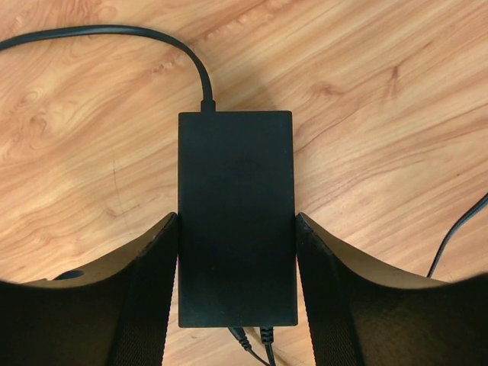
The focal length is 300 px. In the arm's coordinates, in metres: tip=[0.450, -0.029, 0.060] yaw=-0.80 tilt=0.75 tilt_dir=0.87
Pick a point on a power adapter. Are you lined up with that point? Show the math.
Power adapter: pixel (236, 174)
Where the gripper would land if lowered vertically: (238, 222)
Error right in the image ≈ 0.000 m
Error up in the image ≈ 0.024 m
Image right, in the arm's axes = (cos(yaw), sin(yaw)) = (cos(-0.80), sin(-0.80)) = (0.697, -0.717)
Image up, in the arm's axes = (-sin(yaw), cos(yaw)) = (0.717, 0.697)
Move = error right × image right + error up × image up = 0.000 × (0.697, -0.717) + 0.024 × (0.717, 0.697) = (0.017, 0.017) m
New position = tip + move = (0.450, -0.029) + (0.017, 0.017) = (0.467, -0.012) m
Length of the move = √(0.017² + 0.017²) = 0.024 m
Lined up (within 0.02 m)? 0.024 ≥ 0.02, so no
